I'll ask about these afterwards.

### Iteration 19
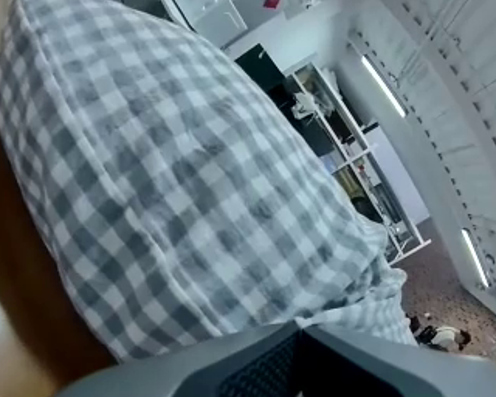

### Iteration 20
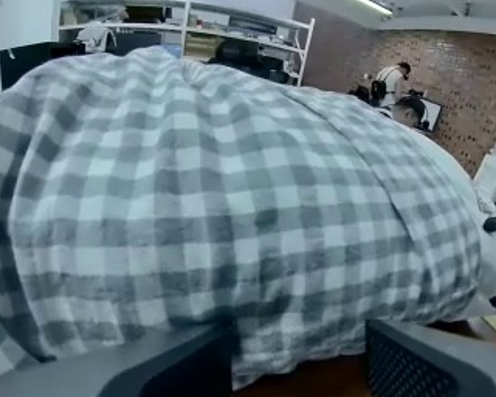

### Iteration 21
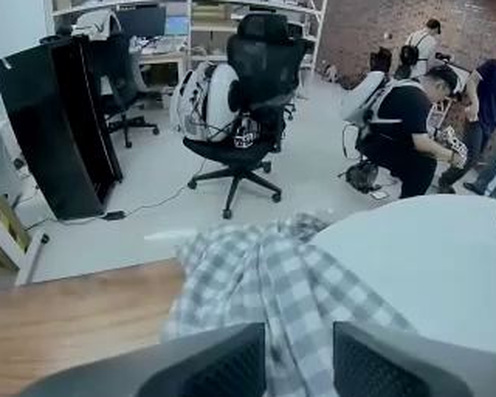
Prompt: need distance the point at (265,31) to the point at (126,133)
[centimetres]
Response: 152 centimetres.

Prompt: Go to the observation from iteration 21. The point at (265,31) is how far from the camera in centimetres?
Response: 125 centimetres.

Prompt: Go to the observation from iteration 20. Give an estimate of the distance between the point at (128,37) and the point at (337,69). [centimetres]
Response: 440 centimetres.

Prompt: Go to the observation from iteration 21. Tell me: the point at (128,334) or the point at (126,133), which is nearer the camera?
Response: The point at (128,334).

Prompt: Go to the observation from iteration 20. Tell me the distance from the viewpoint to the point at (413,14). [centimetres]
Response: 293 centimetres.

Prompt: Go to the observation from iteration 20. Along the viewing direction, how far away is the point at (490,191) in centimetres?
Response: 175 centimetres.

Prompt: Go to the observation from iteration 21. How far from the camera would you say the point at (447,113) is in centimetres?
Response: 262 centimetres.

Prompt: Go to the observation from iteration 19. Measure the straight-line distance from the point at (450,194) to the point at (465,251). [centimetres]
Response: 131 centimetres.

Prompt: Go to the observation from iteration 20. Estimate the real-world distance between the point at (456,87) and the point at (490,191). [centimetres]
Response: 175 centimetres.

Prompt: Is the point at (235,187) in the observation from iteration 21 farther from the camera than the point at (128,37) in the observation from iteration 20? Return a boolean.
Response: False

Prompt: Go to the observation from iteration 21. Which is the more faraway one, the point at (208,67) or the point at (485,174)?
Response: The point at (485,174).

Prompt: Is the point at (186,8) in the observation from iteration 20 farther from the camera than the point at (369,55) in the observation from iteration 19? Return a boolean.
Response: False

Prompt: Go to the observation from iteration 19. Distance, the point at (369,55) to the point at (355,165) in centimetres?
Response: 187 centimetres.

